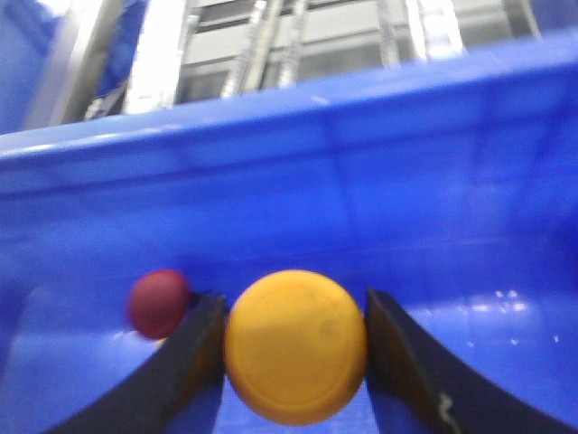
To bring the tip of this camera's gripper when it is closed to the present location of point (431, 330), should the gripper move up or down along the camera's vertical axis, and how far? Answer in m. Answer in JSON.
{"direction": "down", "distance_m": 0.040}

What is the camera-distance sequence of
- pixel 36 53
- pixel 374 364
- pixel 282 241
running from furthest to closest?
pixel 36 53
pixel 282 241
pixel 374 364

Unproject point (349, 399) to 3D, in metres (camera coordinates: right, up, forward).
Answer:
(0.013, -0.043, 0.099)

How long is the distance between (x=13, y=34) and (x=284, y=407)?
506 mm

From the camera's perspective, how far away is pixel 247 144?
184mm

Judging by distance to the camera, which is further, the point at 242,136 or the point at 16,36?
the point at 16,36

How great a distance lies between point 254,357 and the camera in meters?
0.10

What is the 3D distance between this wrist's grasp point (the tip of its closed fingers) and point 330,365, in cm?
2.2

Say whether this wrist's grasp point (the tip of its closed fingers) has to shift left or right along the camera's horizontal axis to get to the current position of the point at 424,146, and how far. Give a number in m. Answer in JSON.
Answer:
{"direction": "right", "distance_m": 0.054}

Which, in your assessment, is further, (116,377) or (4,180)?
(116,377)

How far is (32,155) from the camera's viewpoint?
194 millimetres

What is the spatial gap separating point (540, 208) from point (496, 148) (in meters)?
0.07

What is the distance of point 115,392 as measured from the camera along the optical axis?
0.07 m

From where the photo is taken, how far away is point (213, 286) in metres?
0.30

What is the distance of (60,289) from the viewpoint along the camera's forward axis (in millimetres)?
336

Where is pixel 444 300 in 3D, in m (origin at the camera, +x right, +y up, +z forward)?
(0.091, -0.056, 0.267)

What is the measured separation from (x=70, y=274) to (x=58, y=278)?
0.01 meters

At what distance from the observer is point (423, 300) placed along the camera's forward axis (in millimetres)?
270

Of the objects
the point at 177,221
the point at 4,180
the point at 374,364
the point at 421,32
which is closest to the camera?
the point at 374,364

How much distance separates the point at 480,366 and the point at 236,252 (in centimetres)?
15.6

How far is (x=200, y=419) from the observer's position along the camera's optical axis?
0.07 meters

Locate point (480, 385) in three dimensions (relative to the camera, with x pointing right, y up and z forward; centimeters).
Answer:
(3.0, -2.9, 7.3)

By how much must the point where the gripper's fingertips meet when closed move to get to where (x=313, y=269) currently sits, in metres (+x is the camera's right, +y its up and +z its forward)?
(0.013, -0.009, 0.172)

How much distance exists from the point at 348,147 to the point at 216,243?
0.12m

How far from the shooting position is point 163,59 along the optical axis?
485mm
